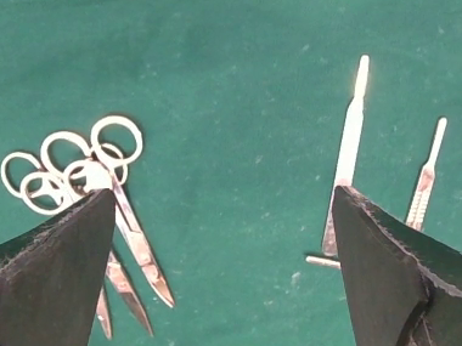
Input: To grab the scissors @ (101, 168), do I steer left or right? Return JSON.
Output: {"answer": "left"}
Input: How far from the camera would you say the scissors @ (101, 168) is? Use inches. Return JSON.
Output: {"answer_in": 10.3}
